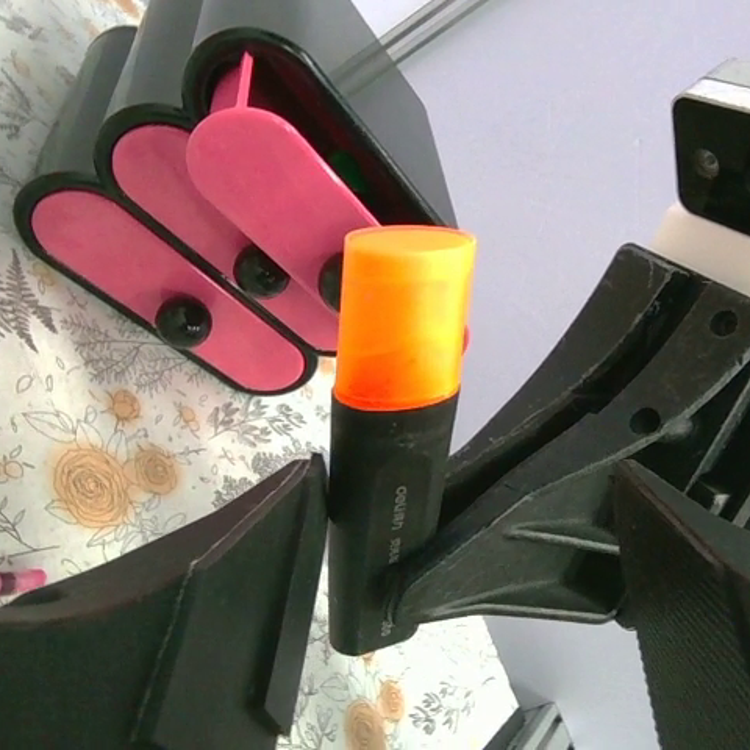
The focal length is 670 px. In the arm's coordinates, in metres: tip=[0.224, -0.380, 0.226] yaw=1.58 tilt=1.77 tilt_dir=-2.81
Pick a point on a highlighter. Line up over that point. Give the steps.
Highlighter: pixel (407, 274)
Going straight down, the gripper lands at: (436, 481)
Error right in the image ≈ -0.045 m
Error up in the image ≈ -0.005 m, ignoring height (the point only appears above the landing spot because of the viewpoint)
Image right, in the arm's axes = (cos(yaw), sin(yaw)) = (cos(1.58), sin(1.58)) = (-0.009, 1.000)
Image up, in the arm's axes = (-sin(yaw), cos(yaw)) = (-1.000, -0.009)
Move = error right * image right + error up * image up = -0.045 * (-0.009, 1.000) + (-0.005) * (-1.000, -0.009) = (0.005, -0.045) m
Goal = tip + move = (0.224, -0.380) + (0.005, -0.045) = (0.229, -0.425) m
Length of the move = sqrt(0.005^2 + (-0.045)^2) = 0.045 m
Lined up already (within 0.02 m)? 0.045 >= 0.02, so no
